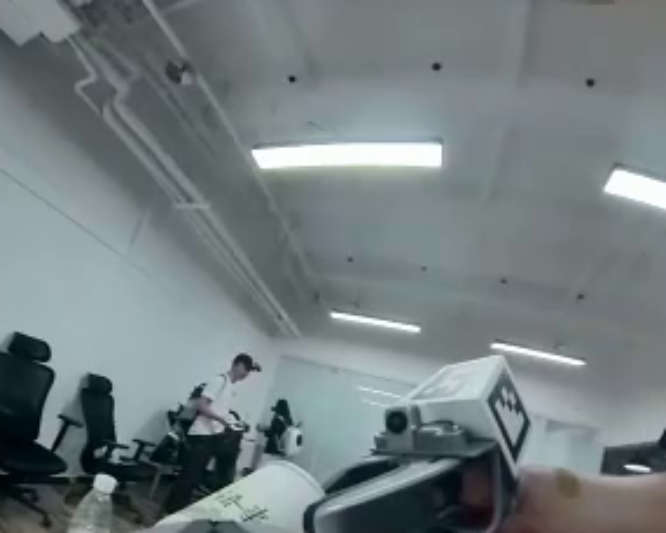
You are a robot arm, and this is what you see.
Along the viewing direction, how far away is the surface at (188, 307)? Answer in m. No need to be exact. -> 3.7 m.
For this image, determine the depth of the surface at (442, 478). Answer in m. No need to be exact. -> 0.2 m.
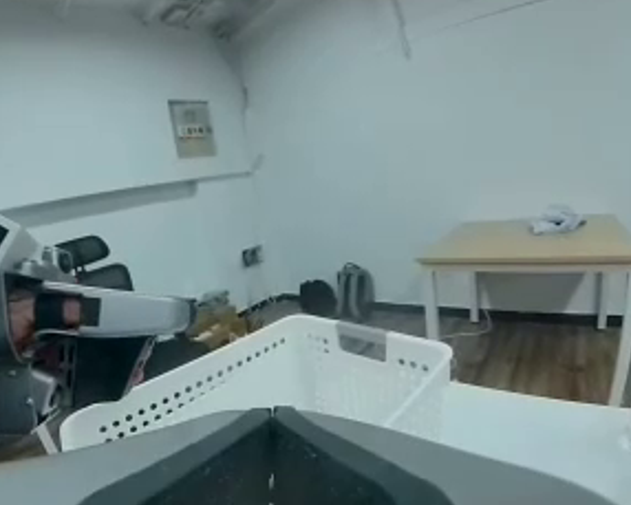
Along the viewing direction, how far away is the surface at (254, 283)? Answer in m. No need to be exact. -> 3.4 m.
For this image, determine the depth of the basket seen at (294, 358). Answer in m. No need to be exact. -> 0.5 m.
